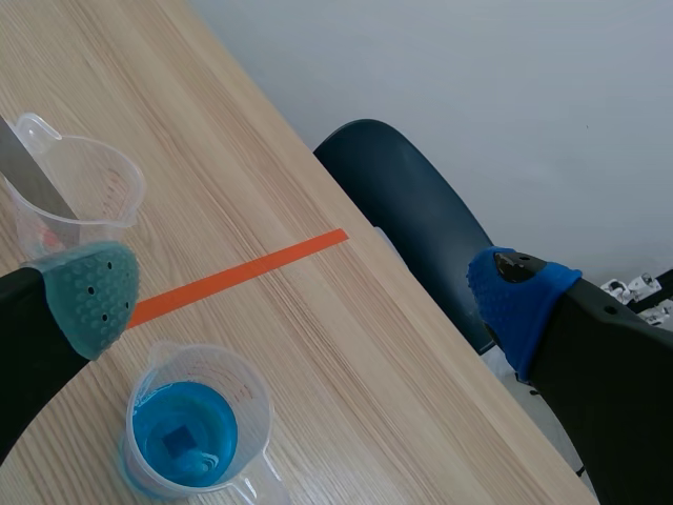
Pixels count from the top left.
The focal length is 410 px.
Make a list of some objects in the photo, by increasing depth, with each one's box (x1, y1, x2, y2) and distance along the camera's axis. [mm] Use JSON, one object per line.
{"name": "clear plastic measuring cup", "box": [121, 342, 290, 505], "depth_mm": 269}
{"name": "clear plastic measuring cup", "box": [5, 113, 145, 259], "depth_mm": 375}
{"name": "orange tape strip", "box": [127, 229, 348, 329], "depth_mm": 376}
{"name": "dark teal chair", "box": [314, 120, 494, 355], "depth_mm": 691}

